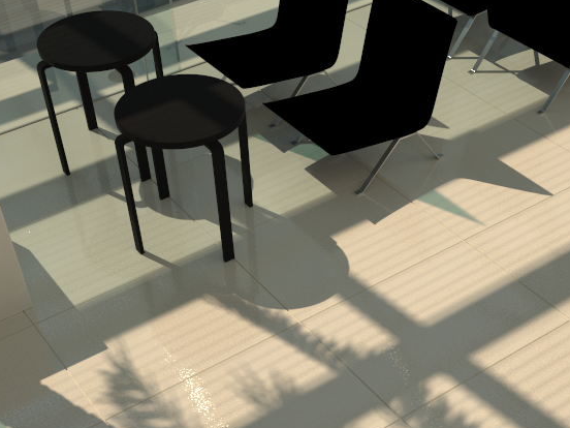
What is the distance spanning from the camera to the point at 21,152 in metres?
6.05

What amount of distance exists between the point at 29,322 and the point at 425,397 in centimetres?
211

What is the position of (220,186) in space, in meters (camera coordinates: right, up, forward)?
(-0.33, 0.13, 4.80)

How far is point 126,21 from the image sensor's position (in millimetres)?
5708

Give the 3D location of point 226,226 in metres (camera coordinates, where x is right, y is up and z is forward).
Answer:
(-0.32, -0.07, 4.96)

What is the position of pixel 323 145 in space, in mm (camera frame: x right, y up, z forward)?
(224, 381, 5357)

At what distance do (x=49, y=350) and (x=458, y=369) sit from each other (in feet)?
6.79

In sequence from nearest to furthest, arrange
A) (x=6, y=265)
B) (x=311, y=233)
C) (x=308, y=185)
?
(x=6, y=265)
(x=311, y=233)
(x=308, y=185)

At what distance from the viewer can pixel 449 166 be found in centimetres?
575

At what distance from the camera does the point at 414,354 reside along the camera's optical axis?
4.45 m

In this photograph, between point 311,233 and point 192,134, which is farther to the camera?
point 311,233

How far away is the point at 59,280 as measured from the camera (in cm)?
501

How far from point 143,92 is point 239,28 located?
2099 mm

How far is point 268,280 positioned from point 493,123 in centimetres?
211

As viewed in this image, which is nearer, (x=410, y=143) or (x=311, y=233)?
(x=311, y=233)

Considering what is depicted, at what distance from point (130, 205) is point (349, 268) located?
4.05ft

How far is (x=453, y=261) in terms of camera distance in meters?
5.02

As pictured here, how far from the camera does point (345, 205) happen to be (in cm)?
547

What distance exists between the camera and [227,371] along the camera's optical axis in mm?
4401

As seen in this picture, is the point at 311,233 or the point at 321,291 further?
the point at 311,233

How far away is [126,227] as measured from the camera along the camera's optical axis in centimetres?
537

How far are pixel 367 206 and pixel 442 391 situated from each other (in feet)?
5.00

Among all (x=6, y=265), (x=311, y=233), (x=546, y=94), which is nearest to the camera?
(x=6, y=265)
